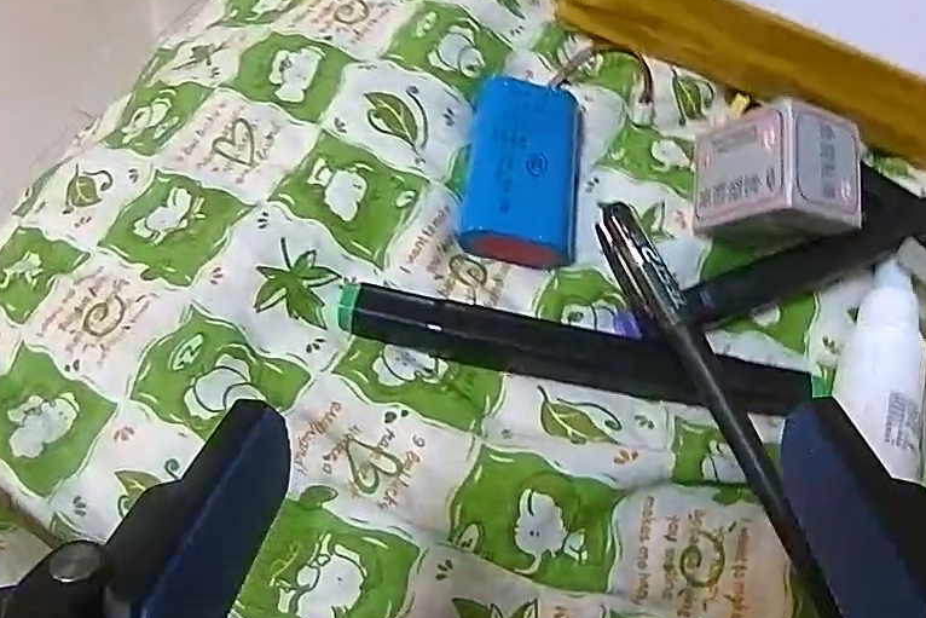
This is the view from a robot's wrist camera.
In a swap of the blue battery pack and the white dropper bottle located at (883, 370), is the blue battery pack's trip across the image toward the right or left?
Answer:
right
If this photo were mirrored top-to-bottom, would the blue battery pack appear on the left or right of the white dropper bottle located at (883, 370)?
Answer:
left
